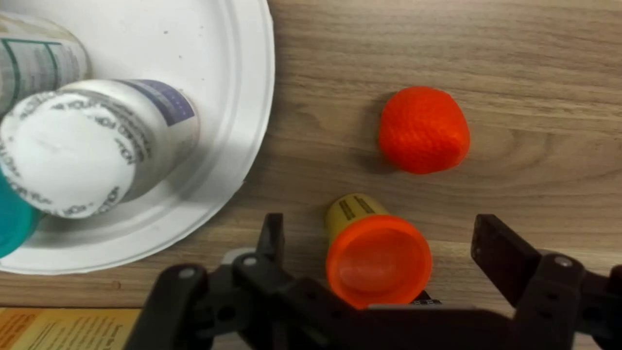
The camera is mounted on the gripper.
1. Is the red-orange ball wider than 5.4 centimeters across? Return a boolean.
false
2. Versus the plate at pixel x=195, y=44, is the red-orange ball further right or further left in the image?
right
3. Which vertical direction in the image is the teal-lidded container at pixel x=20, y=217 from the red-orange ball? Answer up or down.
down
4. Say right or left: which way should the teal-lidded container at pixel x=20, y=217 move to be centred horizontally in this photo?
right
5. With respect to the teal-lidded container at pixel x=20, y=217, is the small orange cup on the right or the left as seen in the photo?
right
6. Judging by the image, which way, down or up, should the teal-lidded container at pixel x=20, y=217 go to reach the plate at pixel x=195, y=44?
up
